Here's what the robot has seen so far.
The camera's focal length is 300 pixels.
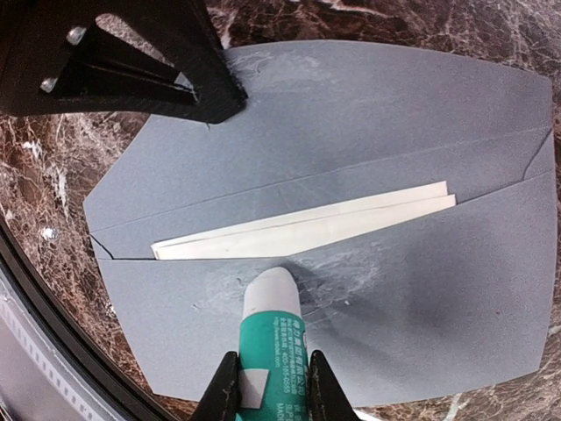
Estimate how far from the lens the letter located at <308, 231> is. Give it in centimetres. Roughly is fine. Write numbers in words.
Eleven centimetres.
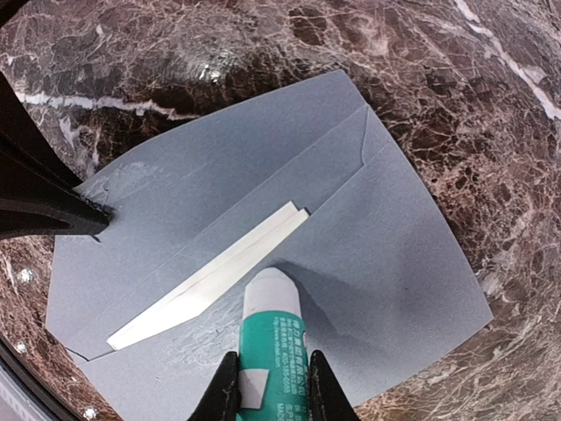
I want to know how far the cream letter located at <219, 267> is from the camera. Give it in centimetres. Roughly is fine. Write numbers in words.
Twelve centimetres.
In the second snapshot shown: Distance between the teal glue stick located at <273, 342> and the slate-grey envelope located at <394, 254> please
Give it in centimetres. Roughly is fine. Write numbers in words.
Six centimetres.
